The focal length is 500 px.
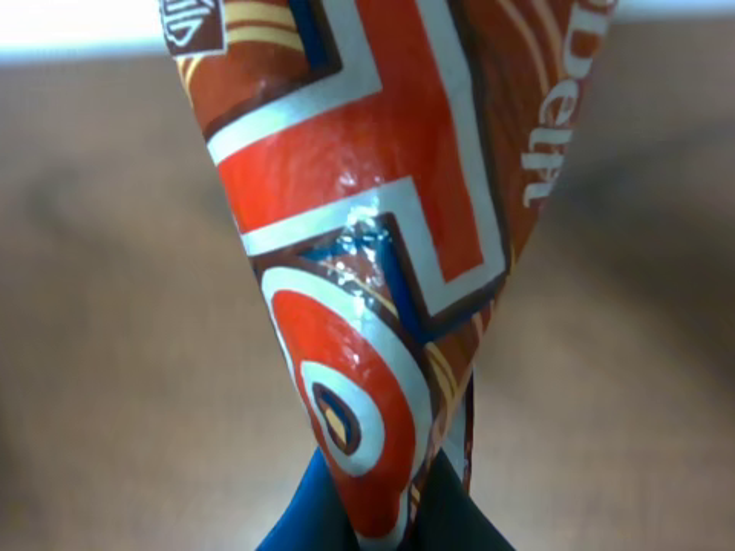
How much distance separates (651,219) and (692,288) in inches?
1.57

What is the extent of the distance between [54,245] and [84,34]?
0.429 feet

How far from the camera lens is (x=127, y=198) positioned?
0.295 m

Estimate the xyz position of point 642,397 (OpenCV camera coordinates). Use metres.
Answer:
(0.133, 0.059, 0.240)

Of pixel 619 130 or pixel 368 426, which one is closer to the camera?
pixel 368 426

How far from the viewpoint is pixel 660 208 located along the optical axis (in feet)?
0.838

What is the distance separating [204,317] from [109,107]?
0.492 feet

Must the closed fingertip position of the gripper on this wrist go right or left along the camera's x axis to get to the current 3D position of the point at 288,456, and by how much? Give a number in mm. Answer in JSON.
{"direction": "left", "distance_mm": 40}

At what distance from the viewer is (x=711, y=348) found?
240 mm

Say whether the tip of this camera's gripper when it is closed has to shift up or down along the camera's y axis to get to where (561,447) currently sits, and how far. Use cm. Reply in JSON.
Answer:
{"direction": "down", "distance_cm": 4.9}

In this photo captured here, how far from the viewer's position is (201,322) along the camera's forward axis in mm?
274

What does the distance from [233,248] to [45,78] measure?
0.583ft

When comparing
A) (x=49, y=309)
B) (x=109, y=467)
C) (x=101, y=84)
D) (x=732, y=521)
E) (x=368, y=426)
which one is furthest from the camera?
(x=101, y=84)

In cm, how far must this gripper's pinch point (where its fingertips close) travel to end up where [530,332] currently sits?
17.8

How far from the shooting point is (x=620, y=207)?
0.258m

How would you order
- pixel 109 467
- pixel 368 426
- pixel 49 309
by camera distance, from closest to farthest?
pixel 368 426 → pixel 109 467 → pixel 49 309

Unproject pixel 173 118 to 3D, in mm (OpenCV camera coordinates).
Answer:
(-118, -96, 301)

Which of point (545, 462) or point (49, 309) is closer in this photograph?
point (545, 462)

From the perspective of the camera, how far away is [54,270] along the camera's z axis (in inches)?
11.48

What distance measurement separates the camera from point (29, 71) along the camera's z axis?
1.046 feet

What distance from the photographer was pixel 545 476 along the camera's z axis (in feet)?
0.782

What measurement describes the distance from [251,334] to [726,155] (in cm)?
26.8

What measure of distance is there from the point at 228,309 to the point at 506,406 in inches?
6.09

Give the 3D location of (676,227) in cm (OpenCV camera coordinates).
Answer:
(15.8, -2.5, 25.3)

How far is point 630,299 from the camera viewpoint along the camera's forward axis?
249mm

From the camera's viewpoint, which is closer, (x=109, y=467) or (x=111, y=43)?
(x=109, y=467)

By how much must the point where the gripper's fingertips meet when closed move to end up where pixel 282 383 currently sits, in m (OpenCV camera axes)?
(-0.045, 0.023, 0.168)
